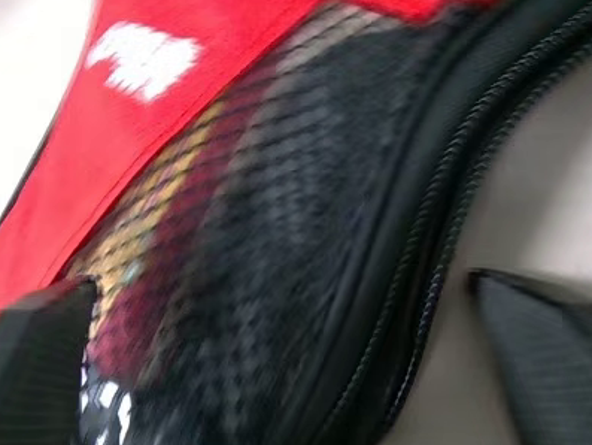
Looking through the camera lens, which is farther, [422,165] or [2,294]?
[2,294]

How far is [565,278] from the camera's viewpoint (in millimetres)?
106

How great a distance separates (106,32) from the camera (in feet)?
0.507

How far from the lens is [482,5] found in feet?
0.347

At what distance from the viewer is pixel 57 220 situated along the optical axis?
0.137 meters

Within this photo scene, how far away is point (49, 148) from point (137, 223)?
0.041 metres

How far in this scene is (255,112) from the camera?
117 millimetres

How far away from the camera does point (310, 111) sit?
0.110 metres

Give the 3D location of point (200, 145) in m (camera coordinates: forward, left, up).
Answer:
(0.125, 0.021, 0.016)

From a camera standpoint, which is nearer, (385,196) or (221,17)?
(385,196)

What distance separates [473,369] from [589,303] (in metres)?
0.028

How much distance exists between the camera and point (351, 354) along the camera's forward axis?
0.097m

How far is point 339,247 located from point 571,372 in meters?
0.038

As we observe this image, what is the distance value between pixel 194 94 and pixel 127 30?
0.032 meters

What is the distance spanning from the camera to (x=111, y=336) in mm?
118

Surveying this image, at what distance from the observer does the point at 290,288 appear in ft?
0.339

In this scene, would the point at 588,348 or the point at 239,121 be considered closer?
the point at 588,348

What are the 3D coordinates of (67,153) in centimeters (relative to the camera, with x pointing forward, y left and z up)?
(14.0, 5.6, 1.7)

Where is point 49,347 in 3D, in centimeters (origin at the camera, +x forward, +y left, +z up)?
(8.1, 3.6, -1.8)

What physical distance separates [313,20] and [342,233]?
0.156 feet
